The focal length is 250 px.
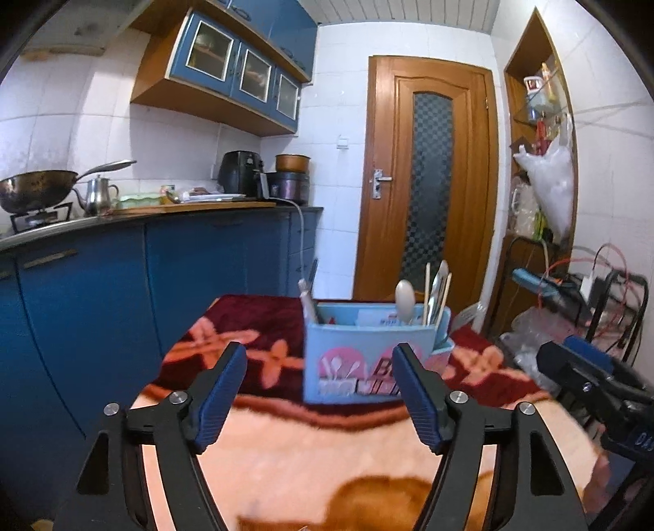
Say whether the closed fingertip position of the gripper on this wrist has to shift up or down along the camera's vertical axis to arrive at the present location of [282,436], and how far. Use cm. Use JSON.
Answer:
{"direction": "down", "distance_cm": 12.5}

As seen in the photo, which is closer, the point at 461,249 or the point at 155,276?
the point at 155,276

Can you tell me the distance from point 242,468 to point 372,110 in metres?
1.693

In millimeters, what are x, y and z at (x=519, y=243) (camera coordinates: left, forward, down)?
(-966, 946, -177)

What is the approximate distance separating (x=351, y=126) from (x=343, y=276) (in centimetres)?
102.1

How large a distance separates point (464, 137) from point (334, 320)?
4.996 ft

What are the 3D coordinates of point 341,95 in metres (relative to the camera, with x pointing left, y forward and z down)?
(-0.131, 1.372, -1.242)

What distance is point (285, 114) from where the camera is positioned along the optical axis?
134.8 cm

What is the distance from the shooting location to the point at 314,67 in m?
1.357

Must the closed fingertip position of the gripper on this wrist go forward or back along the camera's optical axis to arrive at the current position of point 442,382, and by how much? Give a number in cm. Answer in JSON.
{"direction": "back", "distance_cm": 4.9}

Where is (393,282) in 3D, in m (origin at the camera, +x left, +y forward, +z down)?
(-0.450, 1.546, 0.014)

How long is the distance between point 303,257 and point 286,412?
1343 millimetres

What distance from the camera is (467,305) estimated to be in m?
1.436

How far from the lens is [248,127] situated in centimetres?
135.8

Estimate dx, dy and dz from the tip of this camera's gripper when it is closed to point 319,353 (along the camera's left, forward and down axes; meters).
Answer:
(0.002, 0.129, 0.044)

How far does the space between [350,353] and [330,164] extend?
5.029ft

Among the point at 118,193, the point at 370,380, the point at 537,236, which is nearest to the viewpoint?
the point at 370,380

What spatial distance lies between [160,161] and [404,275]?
1.525 meters

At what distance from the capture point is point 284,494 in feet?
0.511

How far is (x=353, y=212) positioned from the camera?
5.189 ft

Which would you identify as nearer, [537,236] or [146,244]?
[146,244]

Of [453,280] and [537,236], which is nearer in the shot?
[537,236]

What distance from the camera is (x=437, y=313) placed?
32.1cm

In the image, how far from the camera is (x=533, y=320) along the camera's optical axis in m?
0.443

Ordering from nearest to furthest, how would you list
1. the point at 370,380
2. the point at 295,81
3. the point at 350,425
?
1. the point at 350,425
2. the point at 370,380
3. the point at 295,81

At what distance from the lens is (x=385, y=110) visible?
1.246 meters

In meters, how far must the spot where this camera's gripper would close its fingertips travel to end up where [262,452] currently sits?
0.157
